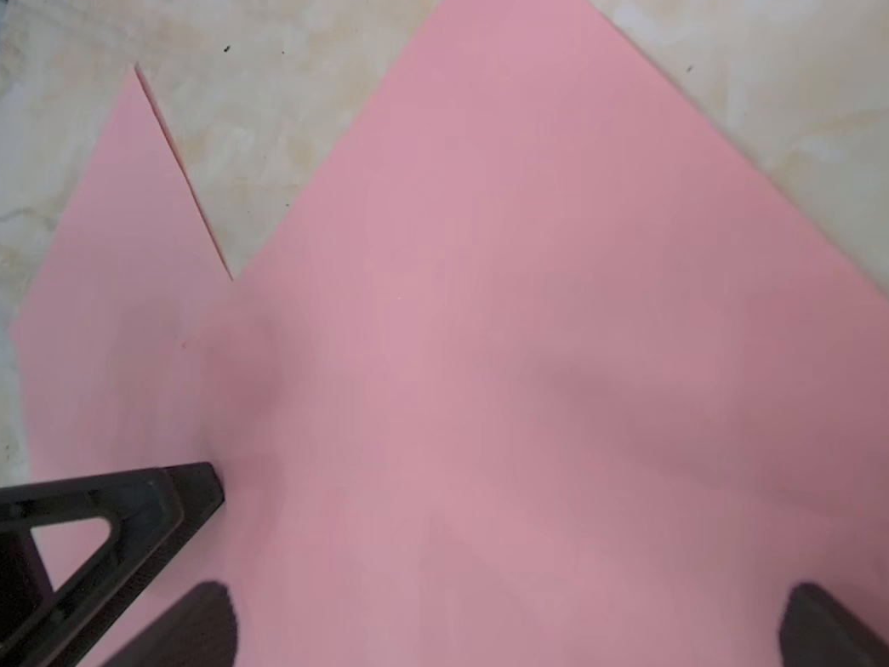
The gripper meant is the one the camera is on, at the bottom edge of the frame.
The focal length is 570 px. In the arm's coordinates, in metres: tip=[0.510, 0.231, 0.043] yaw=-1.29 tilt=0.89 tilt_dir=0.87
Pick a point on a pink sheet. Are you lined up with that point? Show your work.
Pink sheet: at (568, 407)
Spot straight below the gripper: (590, 592)
Error right in the image ≈ -0.003 m
Error up in the image ≈ 0.035 m
Image right, in the arm's axes = (cos(yaw), sin(yaw)) = (cos(-1.29), sin(-1.29)) = (0.277, -0.961)
Image up, in the arm's axes = (-sin(yaw), cos(yaw)) = (0.961, 0.277)
Move = error right × image right + error up × image up = -0.003 × (0.277, -0.961) + 0.035 × (0.961, 0.277) = (0.033, 0.013) m
Target = tip + move = (0.510, 0.231) + (0.033, 0.013) = (0.543, 0.244) m
Distance to move = √(0.033² + 0.013²) = 0.035 m
Lined up (within 0.02 m)? 0.035 ≥ 0.02, so no
